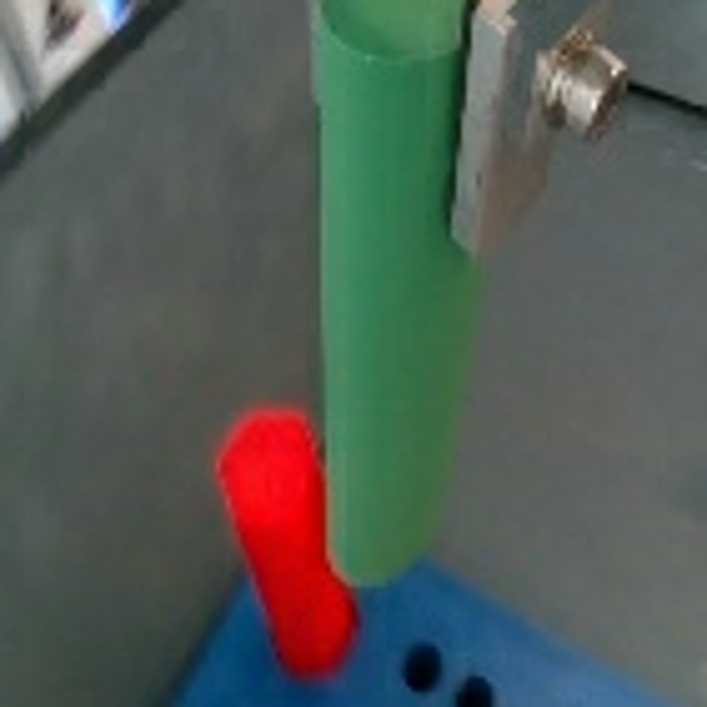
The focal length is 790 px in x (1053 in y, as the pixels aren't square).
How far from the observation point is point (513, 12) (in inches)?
4.15

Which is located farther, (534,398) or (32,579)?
(534,398)

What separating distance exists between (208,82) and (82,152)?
85 mm

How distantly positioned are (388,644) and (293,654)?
46 millimetres

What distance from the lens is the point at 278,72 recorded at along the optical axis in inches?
19.63

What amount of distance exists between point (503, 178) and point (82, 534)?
0.344 m

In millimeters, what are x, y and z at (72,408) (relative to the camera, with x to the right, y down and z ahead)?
(-146, 21, 413)

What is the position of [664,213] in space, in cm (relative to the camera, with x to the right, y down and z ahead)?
(22.3, -7.6, 55.4)

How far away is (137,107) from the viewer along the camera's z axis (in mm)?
450

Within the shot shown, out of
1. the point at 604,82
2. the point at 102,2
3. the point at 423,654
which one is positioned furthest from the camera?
the point at 102,2

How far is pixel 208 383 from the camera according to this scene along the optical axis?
0.453 metres

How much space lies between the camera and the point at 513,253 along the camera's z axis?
0.555m

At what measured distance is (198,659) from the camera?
0.433 meters

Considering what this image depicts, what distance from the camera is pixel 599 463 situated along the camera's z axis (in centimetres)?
46.1

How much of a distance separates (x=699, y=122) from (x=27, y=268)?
19.19 inches

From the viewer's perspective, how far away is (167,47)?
0.463m

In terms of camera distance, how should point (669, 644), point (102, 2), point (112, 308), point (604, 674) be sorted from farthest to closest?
1. point (102, 2)
2. point (112, 308)
3. point (669, 644)
4. point (604, 674)

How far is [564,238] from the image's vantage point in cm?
55.6

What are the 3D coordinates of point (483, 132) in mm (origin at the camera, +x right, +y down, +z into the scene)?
(19, -24, 114)

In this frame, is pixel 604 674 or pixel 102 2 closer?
pixel 604 674

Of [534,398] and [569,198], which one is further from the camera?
[569,198]

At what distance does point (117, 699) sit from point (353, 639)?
0.129 metres

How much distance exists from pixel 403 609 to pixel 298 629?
0.196ft
